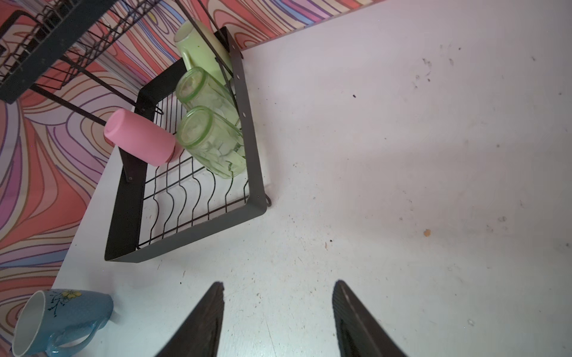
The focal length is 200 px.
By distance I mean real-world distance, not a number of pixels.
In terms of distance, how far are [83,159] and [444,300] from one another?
88.3 centimetres

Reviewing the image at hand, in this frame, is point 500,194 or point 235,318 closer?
point 500,194

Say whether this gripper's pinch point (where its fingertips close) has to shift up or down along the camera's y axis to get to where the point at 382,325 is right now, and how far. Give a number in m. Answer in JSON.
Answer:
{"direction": "down", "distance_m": 0.092}

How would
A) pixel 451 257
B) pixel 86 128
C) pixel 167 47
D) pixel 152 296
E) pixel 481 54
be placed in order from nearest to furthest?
pixel 451 257 → pixel 481 54 → pixel 152 296 → pixel 167 47 → pixel 86 128

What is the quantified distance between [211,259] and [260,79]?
1.142 feet

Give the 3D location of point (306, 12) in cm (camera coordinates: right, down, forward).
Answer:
(6.9, -33.8, 43.5)

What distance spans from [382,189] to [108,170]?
72.2 cm

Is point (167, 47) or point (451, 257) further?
point (167, 47)

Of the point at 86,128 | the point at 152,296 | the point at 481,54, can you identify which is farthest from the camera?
the point at 86,128

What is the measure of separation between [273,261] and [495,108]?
12.55 inches

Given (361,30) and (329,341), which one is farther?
(361,30)

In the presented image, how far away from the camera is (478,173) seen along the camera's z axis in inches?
8.46

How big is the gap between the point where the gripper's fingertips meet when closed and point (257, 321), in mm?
210

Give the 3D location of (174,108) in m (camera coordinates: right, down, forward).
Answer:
(-0.252, -0.165, 0.506)

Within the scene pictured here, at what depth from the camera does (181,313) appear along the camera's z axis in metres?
0.316

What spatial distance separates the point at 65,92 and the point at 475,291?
3.115 ft

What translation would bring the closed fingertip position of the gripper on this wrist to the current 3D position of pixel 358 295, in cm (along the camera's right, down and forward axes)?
(9.5, 7.3, 12.9)

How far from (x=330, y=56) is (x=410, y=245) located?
0.320 metres

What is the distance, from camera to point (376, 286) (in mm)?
219

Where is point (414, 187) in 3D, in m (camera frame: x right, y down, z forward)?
(0.166, 0.010, 0.236)

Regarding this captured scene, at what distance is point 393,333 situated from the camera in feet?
0.657

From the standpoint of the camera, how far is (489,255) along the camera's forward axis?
0.190 meters

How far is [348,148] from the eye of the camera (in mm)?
290

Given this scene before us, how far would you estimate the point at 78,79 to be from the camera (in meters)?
0.610

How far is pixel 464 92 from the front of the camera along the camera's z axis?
0.816ft

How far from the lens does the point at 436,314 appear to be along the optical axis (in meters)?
0.192

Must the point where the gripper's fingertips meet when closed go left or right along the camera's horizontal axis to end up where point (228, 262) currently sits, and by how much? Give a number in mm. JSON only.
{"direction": "left", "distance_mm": 70}
